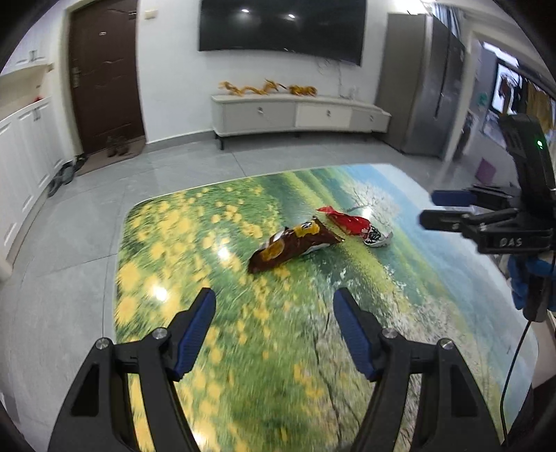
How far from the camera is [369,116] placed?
182.2 centimetres

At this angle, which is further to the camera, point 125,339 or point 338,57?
point 338,57

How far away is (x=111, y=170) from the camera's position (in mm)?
1353

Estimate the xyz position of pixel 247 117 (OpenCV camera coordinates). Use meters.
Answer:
(-0.210, -0.888, 1.446)

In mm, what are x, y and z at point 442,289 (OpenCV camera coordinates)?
(226, 74, 215)

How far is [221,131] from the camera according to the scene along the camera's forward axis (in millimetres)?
1452

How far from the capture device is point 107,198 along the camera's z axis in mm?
1074

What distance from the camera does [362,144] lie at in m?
1.97

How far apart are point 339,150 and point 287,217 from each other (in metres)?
1.71

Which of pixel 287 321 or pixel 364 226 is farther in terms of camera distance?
pixel 364 226

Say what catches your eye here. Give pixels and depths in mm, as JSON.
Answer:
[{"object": "brown snack wrapper", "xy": [292, 246], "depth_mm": 224}, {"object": "tabletop", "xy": [166, 250], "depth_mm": 239}]

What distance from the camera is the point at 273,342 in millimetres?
174

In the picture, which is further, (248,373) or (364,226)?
(364,226)

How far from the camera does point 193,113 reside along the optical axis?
1.51 m

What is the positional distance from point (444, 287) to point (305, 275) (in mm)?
201

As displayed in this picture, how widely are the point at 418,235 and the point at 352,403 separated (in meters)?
0.27

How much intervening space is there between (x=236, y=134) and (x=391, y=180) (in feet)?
4.67

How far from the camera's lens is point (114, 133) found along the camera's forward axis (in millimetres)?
1680
